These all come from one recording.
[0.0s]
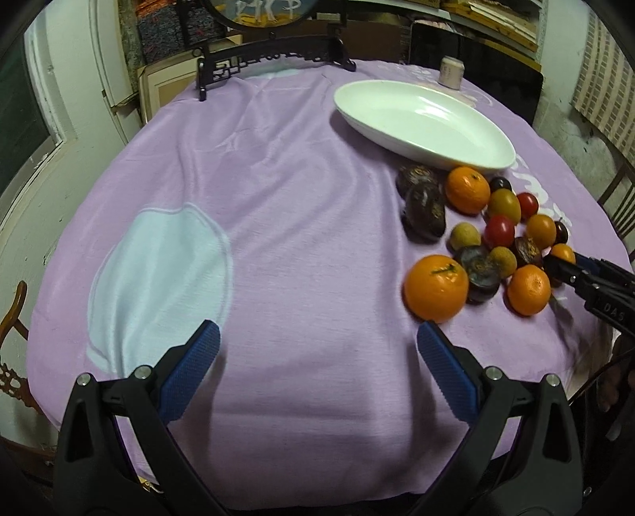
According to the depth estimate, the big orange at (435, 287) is 12 cm from the camera.
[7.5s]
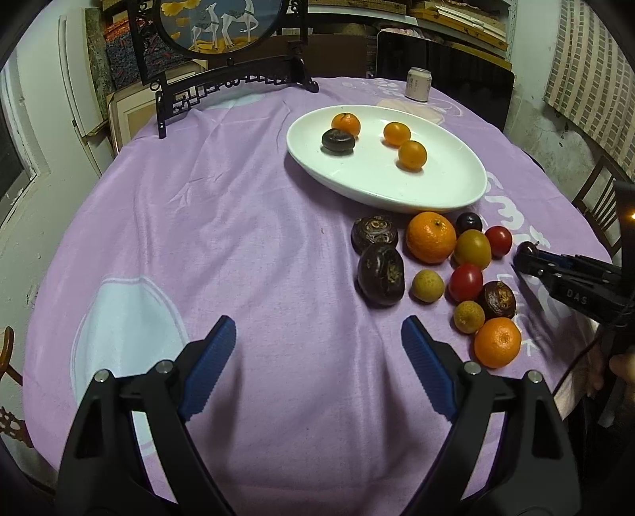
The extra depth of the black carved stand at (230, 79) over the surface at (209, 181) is 18 cm.
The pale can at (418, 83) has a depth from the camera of 47 cm.
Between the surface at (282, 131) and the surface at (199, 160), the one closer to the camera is the surface at (199, 160).
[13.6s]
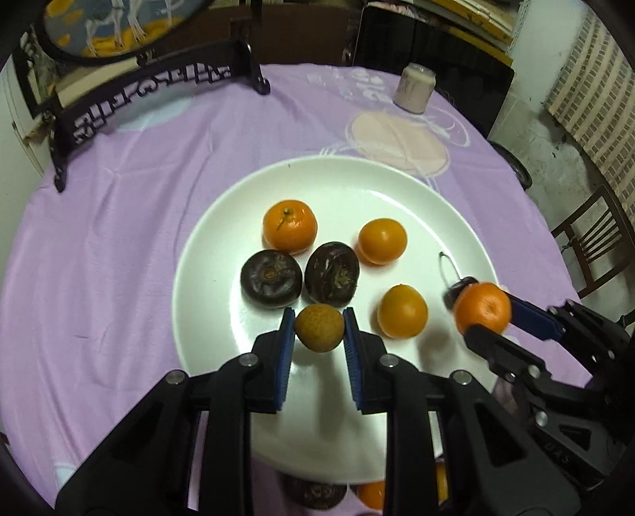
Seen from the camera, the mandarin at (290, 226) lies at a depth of 16 cm.
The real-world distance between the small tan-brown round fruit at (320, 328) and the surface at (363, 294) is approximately 9 cm.
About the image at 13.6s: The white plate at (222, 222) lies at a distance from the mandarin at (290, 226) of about 5 cm.
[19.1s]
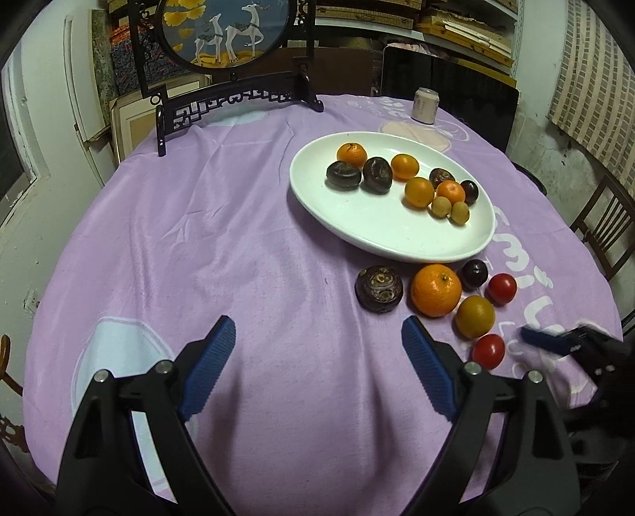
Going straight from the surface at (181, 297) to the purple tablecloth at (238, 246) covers 7 cm.
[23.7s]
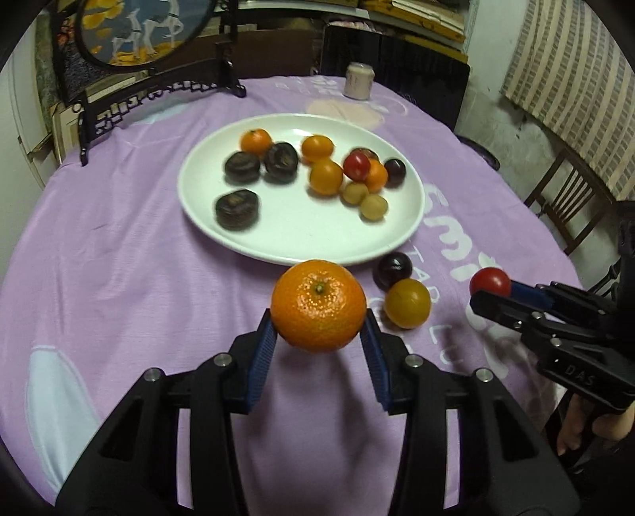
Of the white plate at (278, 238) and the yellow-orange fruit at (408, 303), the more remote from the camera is the white plate.
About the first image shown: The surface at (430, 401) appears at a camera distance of 10 cm.
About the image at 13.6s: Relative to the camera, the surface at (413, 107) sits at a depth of 37 cm.
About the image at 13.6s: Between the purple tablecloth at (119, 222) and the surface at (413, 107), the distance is 48 cm.
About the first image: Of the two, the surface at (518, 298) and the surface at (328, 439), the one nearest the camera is the surface at (328, 439).
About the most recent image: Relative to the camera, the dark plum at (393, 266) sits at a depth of 18 cm.
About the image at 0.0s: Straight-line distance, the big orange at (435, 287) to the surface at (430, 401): 6 cm.
